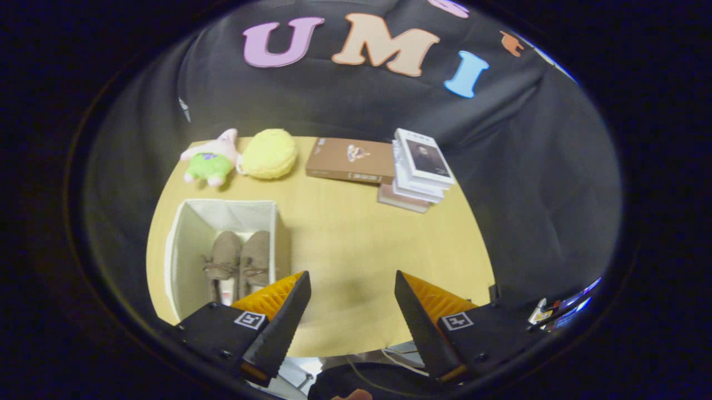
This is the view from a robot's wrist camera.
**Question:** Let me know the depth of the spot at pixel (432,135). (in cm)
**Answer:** About 82 cm.

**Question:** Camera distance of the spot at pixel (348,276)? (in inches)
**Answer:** About 16 in.

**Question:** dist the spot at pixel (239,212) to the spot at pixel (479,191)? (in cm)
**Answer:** About 122 cm.

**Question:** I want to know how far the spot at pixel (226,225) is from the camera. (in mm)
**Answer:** About 333 mm.

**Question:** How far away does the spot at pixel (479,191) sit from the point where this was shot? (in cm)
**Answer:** About 99 cm.

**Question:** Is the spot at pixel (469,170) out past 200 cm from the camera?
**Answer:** No.

